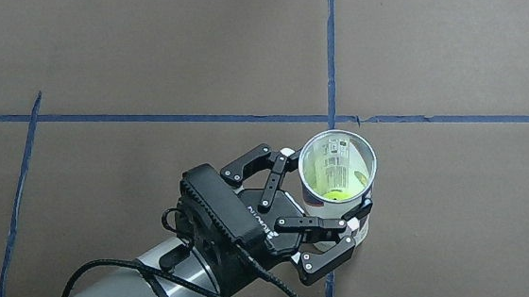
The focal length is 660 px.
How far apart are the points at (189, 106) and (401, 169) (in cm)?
30.0
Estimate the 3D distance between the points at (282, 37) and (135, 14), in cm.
21.6
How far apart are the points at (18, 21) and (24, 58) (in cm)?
6.1
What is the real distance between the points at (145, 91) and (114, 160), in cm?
10.9
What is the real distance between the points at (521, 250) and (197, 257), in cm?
43.6
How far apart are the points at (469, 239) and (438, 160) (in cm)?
11.5
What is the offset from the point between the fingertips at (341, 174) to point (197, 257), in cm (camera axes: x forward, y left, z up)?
-10.4, 12.4, -7.6
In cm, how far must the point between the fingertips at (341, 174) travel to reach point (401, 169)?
21.2
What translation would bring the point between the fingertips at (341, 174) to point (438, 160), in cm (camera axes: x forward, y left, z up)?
19.7, -12.8, 2.6
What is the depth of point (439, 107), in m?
0.90
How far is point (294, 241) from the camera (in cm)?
61.9
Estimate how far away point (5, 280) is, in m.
0.82
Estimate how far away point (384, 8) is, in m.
0.96
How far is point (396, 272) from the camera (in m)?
0.82
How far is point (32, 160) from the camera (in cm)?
86.7
